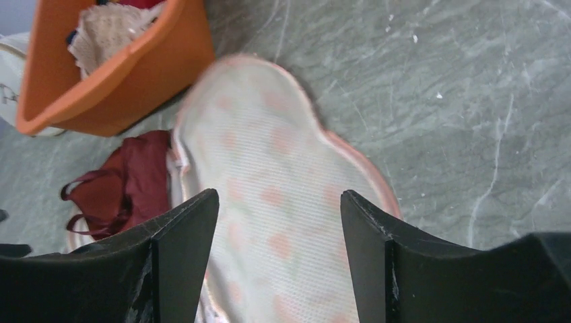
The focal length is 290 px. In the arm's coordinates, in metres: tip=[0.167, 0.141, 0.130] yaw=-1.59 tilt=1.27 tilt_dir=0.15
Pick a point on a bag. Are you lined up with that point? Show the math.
Bag: pixel (120, 194)
Spot straight below the gripper: (350, 226)
Error right in the picture ≈ -0.265 m
Error up in the picture ≈ 0.048 m
Picture right, in the arm's axes = (cos(yaw), sin(yaw)) = (cos(-1.59), sin(-1.59)) = (-0.019, -1.000)
Picture up, in the arm's axes = (-sin(yaw), cos(yaw)) = (1.000, -0.019)
Move = error right × picture right + error up × picture up = -0.265 × (-0.019, -1.000) + 0.048 × (1.000, -0.019) = (0.053, 0.264) m
Goal = tip + move = (0.167, 0.141) + (0.053, 0.264) = (0.220, 0.405) m
Length of the move = √(0.053² + 0.264²) = 0.269 m
Lined up (within 0.02 m)? 0.269 ≥ 0.02, so no
